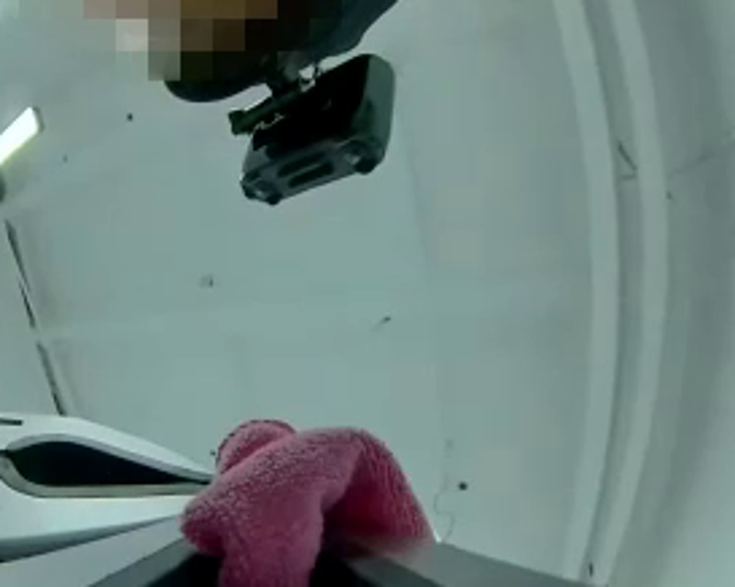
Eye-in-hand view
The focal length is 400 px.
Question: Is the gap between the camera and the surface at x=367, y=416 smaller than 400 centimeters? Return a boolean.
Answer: true

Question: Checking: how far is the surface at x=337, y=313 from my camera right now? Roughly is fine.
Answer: It's 239 centimeters away.

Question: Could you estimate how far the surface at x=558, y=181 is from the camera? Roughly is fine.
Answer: Roughly 187 centimeters.

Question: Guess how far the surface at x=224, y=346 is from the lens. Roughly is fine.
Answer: The depth is 273 centimeters.

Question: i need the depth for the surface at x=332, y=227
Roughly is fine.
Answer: That's 227 centimeters.

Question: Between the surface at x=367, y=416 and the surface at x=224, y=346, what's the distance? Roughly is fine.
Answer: Straight line: 111 centimeters.

